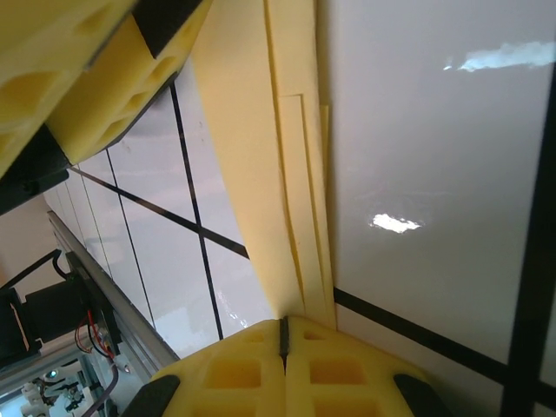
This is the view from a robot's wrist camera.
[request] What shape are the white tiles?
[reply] Flat and rectangular
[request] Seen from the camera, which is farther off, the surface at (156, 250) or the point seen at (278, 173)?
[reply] surface at (156, 250)
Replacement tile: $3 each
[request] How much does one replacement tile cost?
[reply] $3
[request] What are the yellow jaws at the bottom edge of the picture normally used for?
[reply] They are used for gripping and picking up objects.
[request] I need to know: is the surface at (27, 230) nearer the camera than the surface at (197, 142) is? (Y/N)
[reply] N.
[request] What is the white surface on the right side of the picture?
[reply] It is a shiny white tiled surface with dark lines between the tiles.
